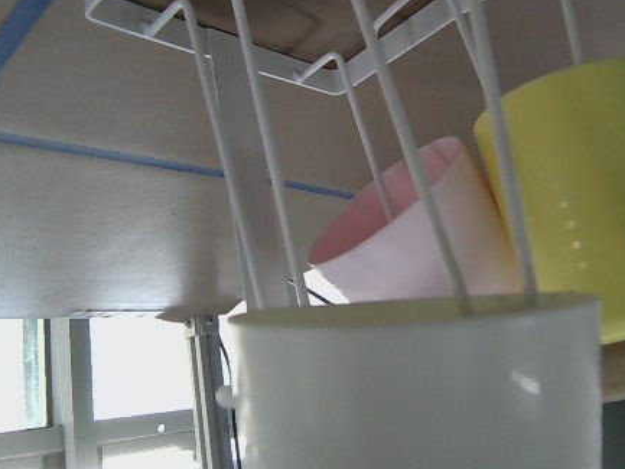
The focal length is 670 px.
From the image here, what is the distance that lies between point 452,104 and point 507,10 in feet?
0.300

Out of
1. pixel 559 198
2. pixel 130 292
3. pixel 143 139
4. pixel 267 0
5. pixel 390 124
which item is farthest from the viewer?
pixel 130 292

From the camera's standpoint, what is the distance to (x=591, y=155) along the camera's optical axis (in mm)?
197

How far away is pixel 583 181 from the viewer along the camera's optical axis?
19.8cm

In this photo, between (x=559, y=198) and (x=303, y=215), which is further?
(x=303, y=215)

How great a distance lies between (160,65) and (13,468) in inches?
80.47

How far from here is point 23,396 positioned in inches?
83.07

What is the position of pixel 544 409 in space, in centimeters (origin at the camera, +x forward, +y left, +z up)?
(9.5, -3.3, -2.5)

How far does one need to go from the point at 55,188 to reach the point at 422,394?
379 millimetres

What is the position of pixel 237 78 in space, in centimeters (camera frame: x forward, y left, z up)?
(28.6, 3.2, 6.7)

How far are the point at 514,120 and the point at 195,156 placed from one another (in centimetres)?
23.8

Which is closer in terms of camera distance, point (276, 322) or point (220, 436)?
point (276, 322)

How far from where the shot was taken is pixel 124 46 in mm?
289

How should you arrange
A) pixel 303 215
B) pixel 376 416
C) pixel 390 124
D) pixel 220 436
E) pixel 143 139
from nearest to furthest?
1. pixel 376 416
2. pixel 143 139
3. pixel 390 124
4. pixel 303 215
5. pixel 220 436

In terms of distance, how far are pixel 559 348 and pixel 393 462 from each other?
29 millimetres

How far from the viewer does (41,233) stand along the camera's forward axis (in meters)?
0.496

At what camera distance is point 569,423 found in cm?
9.8

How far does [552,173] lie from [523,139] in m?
0.015

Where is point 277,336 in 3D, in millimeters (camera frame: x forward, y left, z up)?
(101, 5, -15)

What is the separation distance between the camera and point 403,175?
28.9 cm

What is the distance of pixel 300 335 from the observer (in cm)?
9.8

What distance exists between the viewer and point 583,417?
0.330ft

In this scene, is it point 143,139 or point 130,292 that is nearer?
point 143,139
